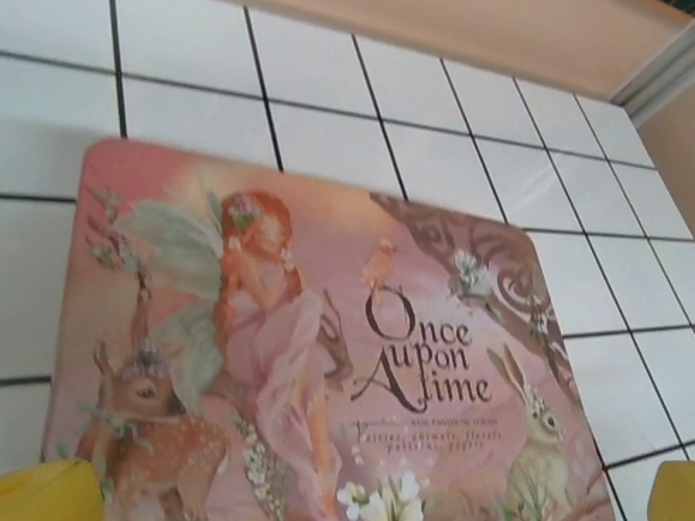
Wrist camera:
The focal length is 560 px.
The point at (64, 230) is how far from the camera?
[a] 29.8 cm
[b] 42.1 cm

a

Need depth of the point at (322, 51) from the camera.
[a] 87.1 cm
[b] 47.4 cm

b

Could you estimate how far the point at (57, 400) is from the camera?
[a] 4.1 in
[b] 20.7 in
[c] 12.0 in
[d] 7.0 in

d

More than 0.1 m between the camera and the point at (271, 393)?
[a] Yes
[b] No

a

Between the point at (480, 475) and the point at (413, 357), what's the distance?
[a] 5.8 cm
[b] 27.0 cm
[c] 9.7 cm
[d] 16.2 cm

a

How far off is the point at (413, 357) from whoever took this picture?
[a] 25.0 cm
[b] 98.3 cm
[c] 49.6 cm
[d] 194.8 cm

a

